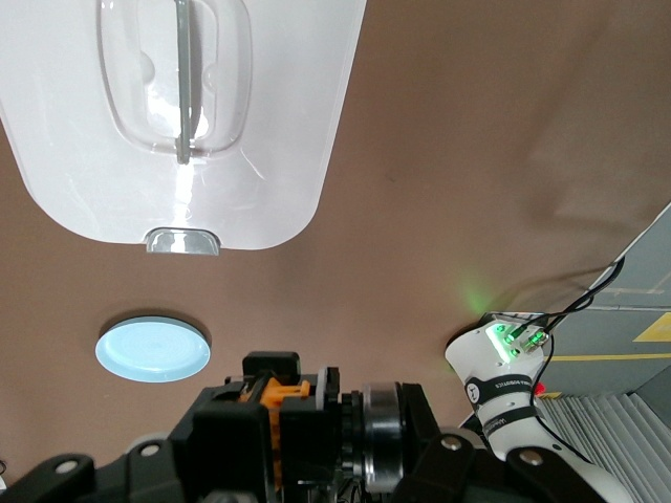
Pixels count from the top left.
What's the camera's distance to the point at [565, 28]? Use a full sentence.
Relative to the camera, the point at [565, 28] sits at a depth of 0.453 metres.
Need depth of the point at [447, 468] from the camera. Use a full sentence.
Measured from the camera, the point at [447, 468] is 0.099 metres away.
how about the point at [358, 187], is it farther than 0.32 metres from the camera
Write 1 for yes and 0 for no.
1
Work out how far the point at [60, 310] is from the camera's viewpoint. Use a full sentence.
By my estimate, the point at [60, 310] is 0.623 metres from the camera.
